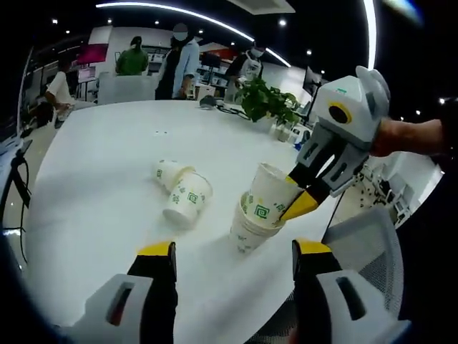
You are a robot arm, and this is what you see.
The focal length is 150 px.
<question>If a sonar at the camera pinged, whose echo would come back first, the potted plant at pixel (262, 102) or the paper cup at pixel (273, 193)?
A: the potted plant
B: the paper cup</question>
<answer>B</answer>
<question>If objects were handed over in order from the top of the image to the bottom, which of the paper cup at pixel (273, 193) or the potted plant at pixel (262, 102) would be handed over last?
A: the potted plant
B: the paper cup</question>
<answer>B</answer>
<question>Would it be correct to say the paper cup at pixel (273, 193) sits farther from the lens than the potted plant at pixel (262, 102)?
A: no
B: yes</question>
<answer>A</answer>
